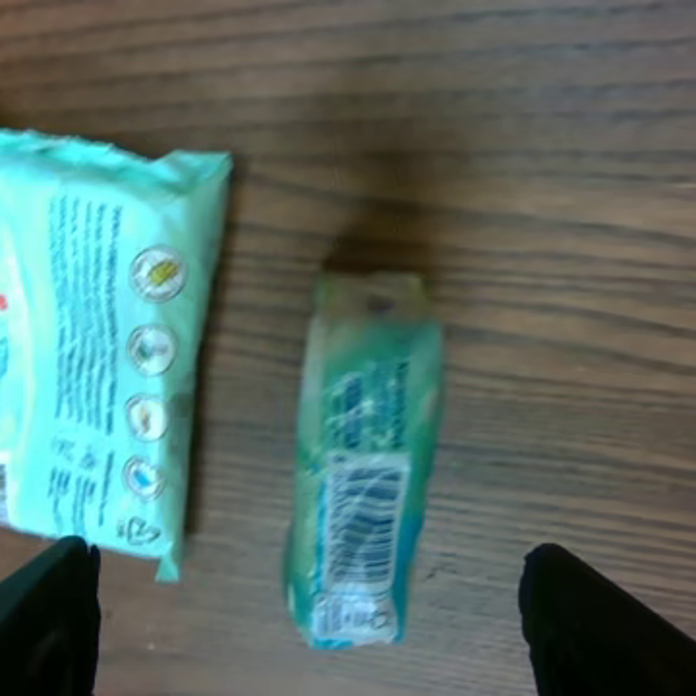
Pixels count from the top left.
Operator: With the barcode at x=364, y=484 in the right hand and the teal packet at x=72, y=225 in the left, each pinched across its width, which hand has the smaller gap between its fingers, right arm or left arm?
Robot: Right arm.
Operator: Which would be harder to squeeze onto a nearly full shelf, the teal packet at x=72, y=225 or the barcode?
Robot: The teal packet.
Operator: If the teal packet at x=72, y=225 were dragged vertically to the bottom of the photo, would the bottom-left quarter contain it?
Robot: Yes.
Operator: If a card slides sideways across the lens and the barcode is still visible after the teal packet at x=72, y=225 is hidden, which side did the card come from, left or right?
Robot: Left.
